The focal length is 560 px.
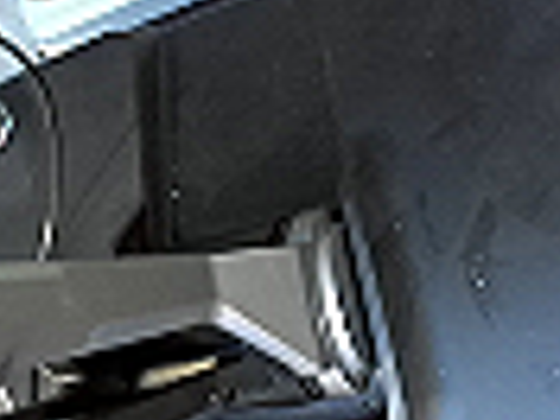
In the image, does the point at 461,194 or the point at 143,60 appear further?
the point at 143,60

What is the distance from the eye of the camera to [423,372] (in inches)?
15.24

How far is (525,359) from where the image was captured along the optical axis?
366 millimetres

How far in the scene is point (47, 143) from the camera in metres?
0.575

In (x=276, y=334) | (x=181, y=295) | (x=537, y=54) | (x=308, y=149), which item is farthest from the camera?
(x=308, y=149)

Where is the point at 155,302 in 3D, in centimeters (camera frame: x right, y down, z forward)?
(-4.9, 3.7, 22.6)

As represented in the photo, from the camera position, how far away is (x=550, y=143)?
38.3 cm

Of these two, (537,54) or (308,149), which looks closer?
(537,54)

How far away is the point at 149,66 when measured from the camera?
0.567 m

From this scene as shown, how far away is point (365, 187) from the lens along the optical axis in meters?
0.430

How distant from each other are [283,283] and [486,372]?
166mm

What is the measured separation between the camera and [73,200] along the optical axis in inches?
21.59

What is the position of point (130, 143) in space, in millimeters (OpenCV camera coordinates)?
(-141, -64, 535)

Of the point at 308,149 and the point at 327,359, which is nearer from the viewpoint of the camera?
the point at 327,359

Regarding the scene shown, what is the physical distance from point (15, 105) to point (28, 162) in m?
0.069

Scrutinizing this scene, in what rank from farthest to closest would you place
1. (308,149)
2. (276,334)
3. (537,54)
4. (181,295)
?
1. (308,149)
2. (537,54)
3. (276,334)
4. (181,295)

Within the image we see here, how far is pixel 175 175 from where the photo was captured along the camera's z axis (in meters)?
0.540

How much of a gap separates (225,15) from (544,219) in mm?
371

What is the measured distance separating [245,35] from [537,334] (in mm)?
381

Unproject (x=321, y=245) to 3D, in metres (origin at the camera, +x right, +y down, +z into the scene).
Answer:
(0.027, 0.022, 0.354)

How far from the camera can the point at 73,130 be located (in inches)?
22.30

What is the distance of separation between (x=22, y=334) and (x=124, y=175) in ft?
1.233

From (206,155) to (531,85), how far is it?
290 millimetres
